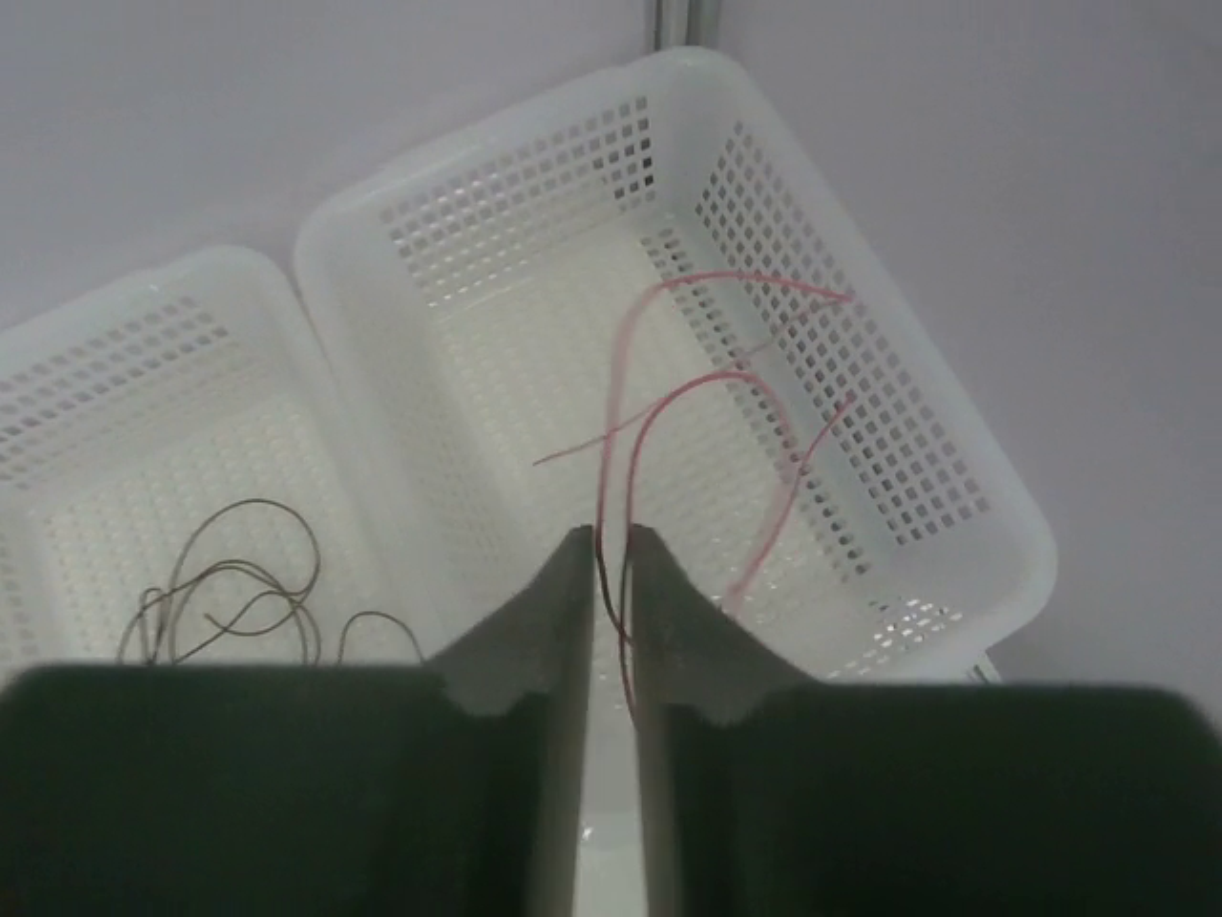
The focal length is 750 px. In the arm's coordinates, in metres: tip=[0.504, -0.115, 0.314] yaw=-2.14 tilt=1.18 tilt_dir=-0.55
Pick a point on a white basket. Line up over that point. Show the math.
White basket: at (172, 396)
Spot straight below the gripper: (636, 639)
Error right in the image ≈ -0.292 m
Error up in the image ≈ 0.147 m
Image right, in the arm's axes = (cos(yaw), sin(yaw)) = (cos(-2.14), sin(-2.14)) = (-0.539, -0.842)
Image up, in the arm's axes = (-sin(yaw), cos(yaw)) = (0.842, -0.539)
Move = error right · image right + error up · image up = -0.292 · (-0.539, -0.842) + 0.147 · (0.842, -0.539) = (0.281, 0.167) m
New position = tip + move = (0.504, -0.115) + (0.281, 0.167) = (0.785, 0.052) m
Length of the move = √(0.281² + 0.167²) = 0.327 m
Already lined up (within 0.02 m)? 0.327 ≥ 0.02, so no
